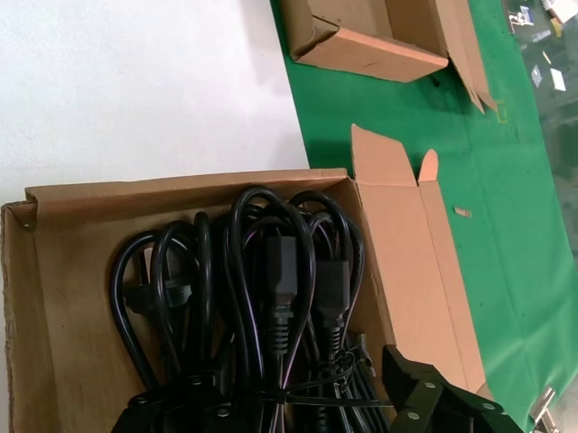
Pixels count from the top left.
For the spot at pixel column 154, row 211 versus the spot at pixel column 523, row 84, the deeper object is the spot at pixel column 523, row 84.
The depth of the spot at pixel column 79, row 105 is 0.198 m.
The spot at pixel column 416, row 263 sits 0.342 m from the camera.
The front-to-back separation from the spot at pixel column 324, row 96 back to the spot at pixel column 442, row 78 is 0.145 m.
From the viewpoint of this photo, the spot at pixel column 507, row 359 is 0.440 m away.
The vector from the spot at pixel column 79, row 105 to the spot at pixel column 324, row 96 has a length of 0.206 m.
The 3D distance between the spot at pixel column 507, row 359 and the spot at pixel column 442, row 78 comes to 0.375 m.
